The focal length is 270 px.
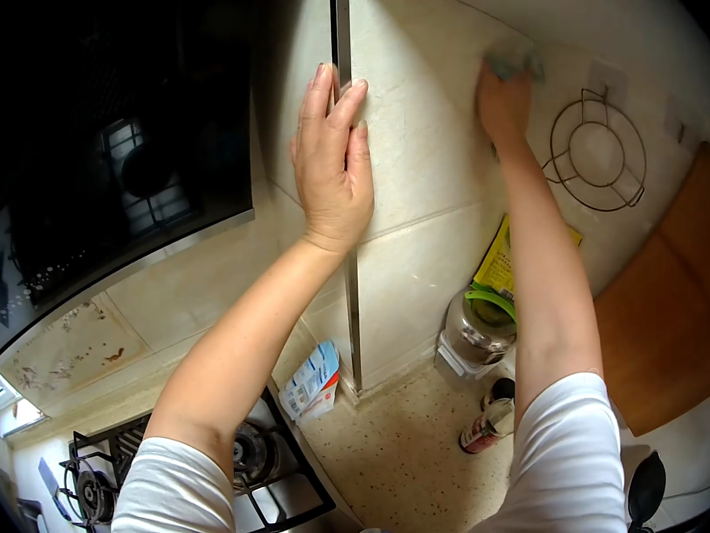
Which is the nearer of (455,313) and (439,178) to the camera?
(439,178)

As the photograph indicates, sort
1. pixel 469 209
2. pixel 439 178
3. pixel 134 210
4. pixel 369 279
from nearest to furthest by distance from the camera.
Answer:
pixel 439 178 → pixel 369 279 → pixel 469 209 → pixel 134 210

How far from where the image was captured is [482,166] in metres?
0.313

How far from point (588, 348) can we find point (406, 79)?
270 mm

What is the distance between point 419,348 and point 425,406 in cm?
13.2

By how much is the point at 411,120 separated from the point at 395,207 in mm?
92

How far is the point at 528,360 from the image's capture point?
0.183 metres

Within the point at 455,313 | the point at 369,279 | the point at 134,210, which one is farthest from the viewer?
the point at 134,210

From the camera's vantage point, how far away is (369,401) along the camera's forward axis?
526 millimetres

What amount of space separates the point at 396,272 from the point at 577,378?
0.816 ft

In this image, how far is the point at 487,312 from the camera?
428 mm

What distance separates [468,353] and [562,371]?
316 millimetres

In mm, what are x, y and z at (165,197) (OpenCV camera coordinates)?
(-577, -213, 667)

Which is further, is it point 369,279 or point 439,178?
point 369,279

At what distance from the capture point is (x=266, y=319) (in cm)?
20.8

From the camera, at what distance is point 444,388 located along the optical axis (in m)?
0.541

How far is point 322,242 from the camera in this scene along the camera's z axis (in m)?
0.227

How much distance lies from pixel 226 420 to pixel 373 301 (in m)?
0.231

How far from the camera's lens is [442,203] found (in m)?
0.319

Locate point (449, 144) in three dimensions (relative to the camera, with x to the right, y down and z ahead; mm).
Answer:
(103, -136, 267)

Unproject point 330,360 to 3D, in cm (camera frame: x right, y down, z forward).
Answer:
(-4.4, 16.9, 47.2)

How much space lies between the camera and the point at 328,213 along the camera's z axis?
0.687 feet
